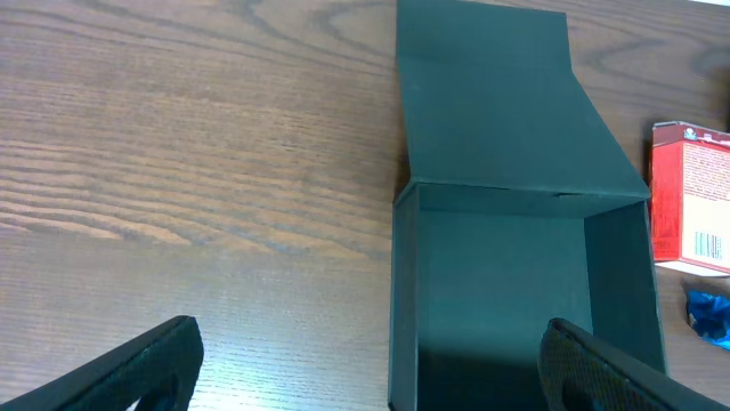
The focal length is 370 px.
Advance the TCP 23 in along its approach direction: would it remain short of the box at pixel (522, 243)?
No.
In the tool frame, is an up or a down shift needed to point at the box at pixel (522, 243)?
Down.
